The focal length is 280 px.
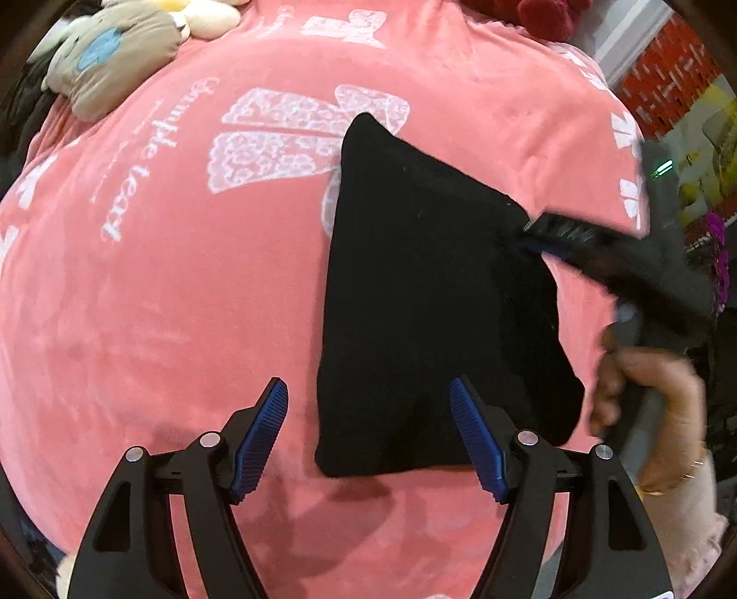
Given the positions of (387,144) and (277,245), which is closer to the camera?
(277,245)

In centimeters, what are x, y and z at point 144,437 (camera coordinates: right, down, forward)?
(-14.4, 8.2, 12.4)

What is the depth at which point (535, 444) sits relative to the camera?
0.218 feet

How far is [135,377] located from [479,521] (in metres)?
0.274

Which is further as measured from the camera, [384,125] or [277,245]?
[384,125]

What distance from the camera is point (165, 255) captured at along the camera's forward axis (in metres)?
0.162

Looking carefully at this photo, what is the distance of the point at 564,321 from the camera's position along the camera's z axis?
0.295 m

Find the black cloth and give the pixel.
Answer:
(429, 313)

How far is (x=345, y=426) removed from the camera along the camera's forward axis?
0.154m

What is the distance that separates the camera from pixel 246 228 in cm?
18.4

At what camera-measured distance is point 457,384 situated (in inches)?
4.23

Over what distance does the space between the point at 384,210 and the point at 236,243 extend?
4.34 inches

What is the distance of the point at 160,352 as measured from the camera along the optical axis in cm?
14.3

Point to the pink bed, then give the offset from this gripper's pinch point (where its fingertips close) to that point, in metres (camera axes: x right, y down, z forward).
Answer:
[161,299], offset (-0.139, -0.041, 0.022)

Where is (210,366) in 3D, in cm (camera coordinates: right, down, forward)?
(-9.7, 3.5, 15.1)

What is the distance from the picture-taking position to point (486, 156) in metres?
0.338

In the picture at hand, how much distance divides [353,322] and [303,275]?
0.047 m

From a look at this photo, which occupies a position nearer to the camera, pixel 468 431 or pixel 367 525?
pixel 468 431

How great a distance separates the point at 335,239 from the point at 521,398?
0.185 metres

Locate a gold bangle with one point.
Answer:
[653, 492]
